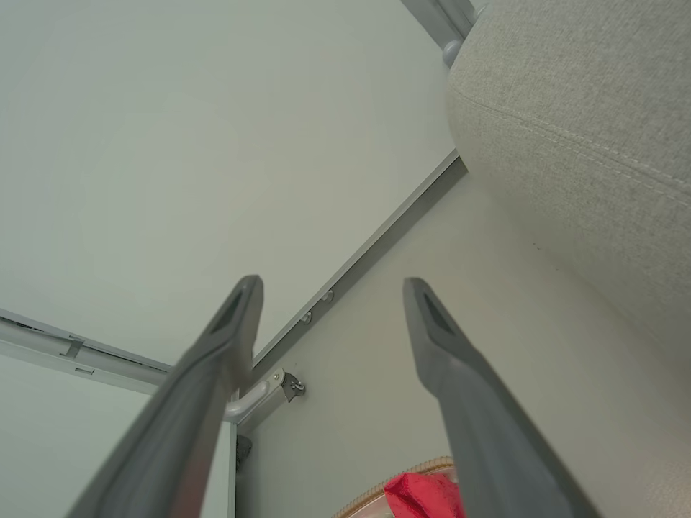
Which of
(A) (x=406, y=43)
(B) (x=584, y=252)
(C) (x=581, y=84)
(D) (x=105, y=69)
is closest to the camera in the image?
(C) (x=581, y=84)

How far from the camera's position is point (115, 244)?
66.9 cm

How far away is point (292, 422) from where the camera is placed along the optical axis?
2.766 feet

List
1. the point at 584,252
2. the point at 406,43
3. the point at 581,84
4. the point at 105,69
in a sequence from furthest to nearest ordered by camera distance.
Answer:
the point at 406,43 → the point at 105,69 → the point at 584,252 → the point at 581,84

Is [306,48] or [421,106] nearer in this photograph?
[306,48]

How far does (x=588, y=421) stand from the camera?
43.4cm

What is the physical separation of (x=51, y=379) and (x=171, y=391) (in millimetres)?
828

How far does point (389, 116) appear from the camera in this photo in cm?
65.7

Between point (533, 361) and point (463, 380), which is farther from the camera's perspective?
point (533, 361)

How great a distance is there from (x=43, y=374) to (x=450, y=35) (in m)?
0.989

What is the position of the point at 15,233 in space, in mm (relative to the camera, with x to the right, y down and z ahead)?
(-617, -48, 602)

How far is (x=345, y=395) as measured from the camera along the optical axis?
29.51 inches

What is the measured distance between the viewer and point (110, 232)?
0.653m

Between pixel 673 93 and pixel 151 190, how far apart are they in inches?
27.14

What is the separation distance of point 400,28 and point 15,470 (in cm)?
96.3

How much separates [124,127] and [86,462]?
1.986ft

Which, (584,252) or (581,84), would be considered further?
(584,252)

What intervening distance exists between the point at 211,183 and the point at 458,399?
0.659 m

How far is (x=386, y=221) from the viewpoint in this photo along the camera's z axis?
2.589 feet

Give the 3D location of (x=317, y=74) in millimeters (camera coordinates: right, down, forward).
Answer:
(-47, -309, 587)

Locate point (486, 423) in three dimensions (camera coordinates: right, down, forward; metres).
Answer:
(0.026, 0.030, 0.067)

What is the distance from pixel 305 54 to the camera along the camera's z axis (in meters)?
0.567

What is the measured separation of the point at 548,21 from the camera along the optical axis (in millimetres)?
267
